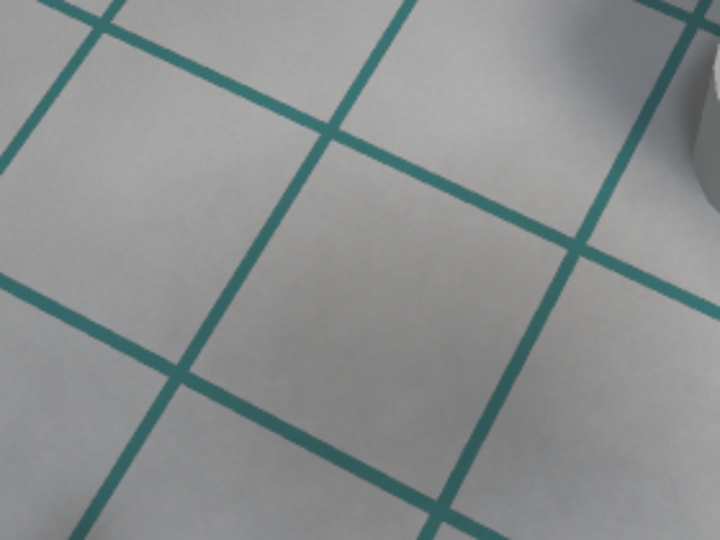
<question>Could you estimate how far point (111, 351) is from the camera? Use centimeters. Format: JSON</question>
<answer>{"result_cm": 19.7}</answer>
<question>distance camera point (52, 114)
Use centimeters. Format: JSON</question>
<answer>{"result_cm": 21.2}</answer>
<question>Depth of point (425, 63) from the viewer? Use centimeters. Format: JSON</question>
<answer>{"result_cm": 20.4}</answer>
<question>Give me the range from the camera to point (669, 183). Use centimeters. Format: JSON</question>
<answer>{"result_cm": 19.0}</answer>
